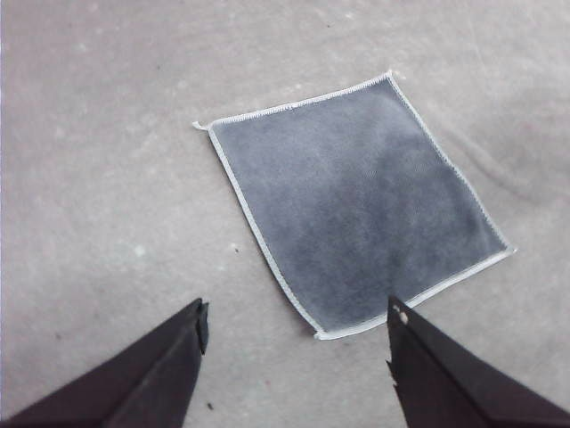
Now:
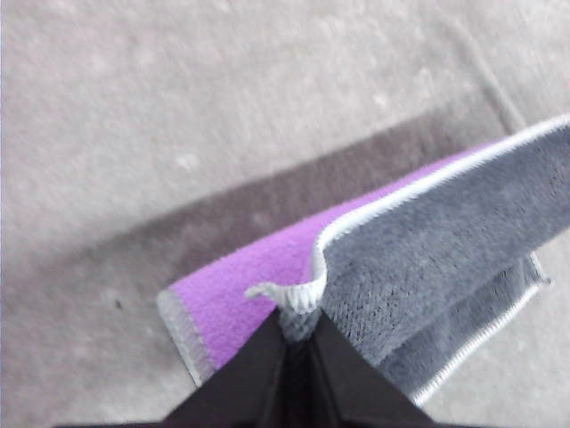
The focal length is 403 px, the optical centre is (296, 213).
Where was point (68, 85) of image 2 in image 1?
[214, 163]
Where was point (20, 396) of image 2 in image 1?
[196, 283]
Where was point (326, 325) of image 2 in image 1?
on the gripper
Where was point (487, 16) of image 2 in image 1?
[452, 98]
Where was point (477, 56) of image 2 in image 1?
[445, 121]
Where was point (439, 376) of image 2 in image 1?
[420, 296]
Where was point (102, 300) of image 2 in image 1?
[229, 247]
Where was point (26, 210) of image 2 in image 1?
[199, 212]
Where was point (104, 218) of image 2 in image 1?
[230, 214]
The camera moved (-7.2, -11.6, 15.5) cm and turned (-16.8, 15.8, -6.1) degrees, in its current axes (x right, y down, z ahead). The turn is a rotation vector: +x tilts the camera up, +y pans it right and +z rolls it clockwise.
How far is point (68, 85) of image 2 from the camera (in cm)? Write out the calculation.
In image 1: (214, 163)
Lens distortion: small
Corrected for the turn = (214, 163) rotated by (16.8, -15.8, 6.1) degrees = (87, 4)
Disparity in y = 4 - 85 = -81 px
Pixels from centre = 4 - 213 = -209 px
Depth = (focal length × move down - pixels from centre × move ahead) / disparity = (403 × (-11.6) - (-209) × 15.5) / (-81) = (-4674.8 - (-3239.5)) / (-81) = -1435.3 / (-81) = 17.7 cm
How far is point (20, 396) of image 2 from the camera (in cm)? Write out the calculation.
In image 1: (196, 283)
Lens distortion: small
Corrected for the turn = (196, 283) rotated by (16.8, -15.8, 6.1) degrees = (65, 146)
Disparity in y = 146 - 396 = -250 px
Pixels from centre = 146 - 213 = -67 px
Depth = (focal length × move down - pixels from centre × move ahead) / disparity = (403 × (-11.6) - (-67) × 15.5) / (-250) = (-4674.8 - (-1038.5)) / (-250) = -3636.3 / (-250) = 14.5 cm
